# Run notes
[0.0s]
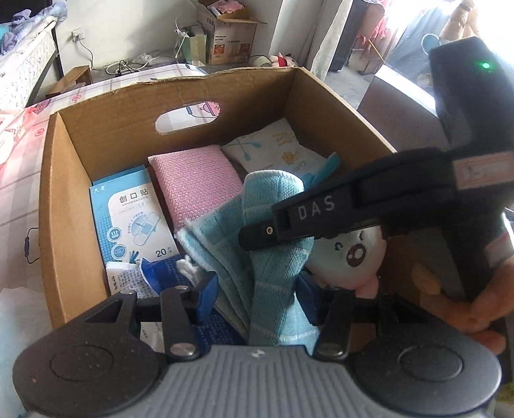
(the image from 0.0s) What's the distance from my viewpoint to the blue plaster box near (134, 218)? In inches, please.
8.4 inches
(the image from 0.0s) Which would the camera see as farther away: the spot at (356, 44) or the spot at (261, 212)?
the spot at (356, 44)
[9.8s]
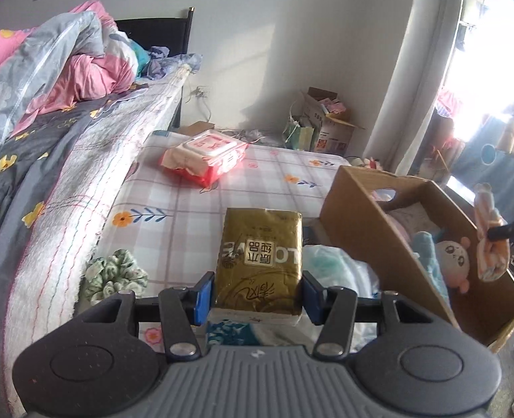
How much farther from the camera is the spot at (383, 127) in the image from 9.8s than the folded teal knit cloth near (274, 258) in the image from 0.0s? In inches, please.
55.7 inches
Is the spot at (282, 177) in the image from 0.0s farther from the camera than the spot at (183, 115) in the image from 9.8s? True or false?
false
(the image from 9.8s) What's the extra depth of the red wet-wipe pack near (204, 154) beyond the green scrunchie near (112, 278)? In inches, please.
8.7 inches
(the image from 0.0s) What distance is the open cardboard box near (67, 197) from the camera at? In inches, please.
5.5 inches
